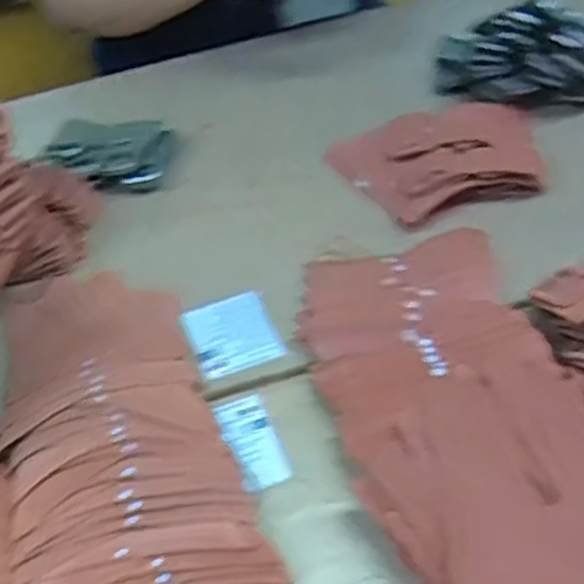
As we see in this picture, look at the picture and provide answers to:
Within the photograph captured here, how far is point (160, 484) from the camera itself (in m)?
0.564

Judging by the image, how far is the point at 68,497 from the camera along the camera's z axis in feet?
1.809

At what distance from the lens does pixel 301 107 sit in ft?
3.140

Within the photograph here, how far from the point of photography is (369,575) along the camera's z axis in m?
0.559

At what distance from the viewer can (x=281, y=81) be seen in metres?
0.949

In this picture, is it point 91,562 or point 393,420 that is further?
point 393,420

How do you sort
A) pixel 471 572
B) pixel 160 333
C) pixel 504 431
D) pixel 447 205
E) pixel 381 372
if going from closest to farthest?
pixel 471 572
pixel 504 431
pixel 381 372
pixel 160 333
pixel 447 205

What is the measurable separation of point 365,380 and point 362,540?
4.95 inches

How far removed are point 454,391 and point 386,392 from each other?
56 millimetres

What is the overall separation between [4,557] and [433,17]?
75.9cm

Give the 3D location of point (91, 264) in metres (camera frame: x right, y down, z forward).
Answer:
(-0.203, -0.028, 0.791)

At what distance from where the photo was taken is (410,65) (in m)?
0.945

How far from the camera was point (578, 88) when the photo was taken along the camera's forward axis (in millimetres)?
849

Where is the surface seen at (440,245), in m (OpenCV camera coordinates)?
(0.139, -0.043, 0.754)

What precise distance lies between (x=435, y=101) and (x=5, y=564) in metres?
0.680

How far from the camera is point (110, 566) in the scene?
517 mm

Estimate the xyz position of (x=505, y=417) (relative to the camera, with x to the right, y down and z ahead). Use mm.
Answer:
(151, 89, 565)

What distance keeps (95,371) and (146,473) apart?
0.109 metres

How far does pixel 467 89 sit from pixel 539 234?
216 millimetres

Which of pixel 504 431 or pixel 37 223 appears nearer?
pixel 504 431

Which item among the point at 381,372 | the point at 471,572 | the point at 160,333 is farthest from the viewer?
the point at 160,333

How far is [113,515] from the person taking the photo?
543 mm

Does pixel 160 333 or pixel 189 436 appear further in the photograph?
pixel 160 333
